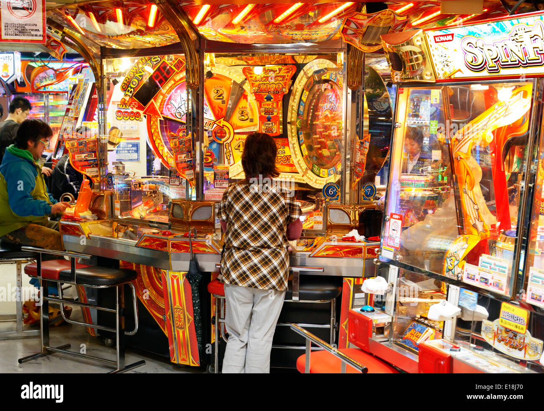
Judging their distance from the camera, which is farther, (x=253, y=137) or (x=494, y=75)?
(x=253, y=137)

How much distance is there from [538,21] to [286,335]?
246 centimetres

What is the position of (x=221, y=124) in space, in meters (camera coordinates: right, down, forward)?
(-0.39, -0.63, 4.01)

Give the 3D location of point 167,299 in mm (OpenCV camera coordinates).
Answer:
(-716, 645, 3541)

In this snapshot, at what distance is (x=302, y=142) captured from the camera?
3977 millimetres

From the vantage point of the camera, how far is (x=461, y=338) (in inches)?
84.8

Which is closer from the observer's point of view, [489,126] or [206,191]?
[489,126]

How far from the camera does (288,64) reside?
3922 mm

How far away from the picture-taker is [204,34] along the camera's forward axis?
384 centimetres

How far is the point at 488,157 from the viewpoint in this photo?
2191 mm

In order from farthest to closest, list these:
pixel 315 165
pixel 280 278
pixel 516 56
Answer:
pixel 315 165 → pixel 280 278 → pixel 516 56

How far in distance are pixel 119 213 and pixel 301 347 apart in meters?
1.98

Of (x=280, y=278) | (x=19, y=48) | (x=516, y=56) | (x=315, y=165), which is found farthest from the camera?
(x=19, y=48)

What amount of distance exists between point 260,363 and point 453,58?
1.95 meters

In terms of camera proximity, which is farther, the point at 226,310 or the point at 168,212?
the point at 168,212

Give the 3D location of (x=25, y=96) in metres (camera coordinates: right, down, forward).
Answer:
(-4.15, -1.84, 8.68)

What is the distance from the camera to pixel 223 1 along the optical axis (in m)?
3.01

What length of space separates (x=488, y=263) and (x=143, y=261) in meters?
2.36

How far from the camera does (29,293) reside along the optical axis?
15.3ft

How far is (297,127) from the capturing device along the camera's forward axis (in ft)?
13.0

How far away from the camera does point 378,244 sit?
3.36 metres

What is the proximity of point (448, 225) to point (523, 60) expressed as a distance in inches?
32.5

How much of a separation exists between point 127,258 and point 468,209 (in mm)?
2407
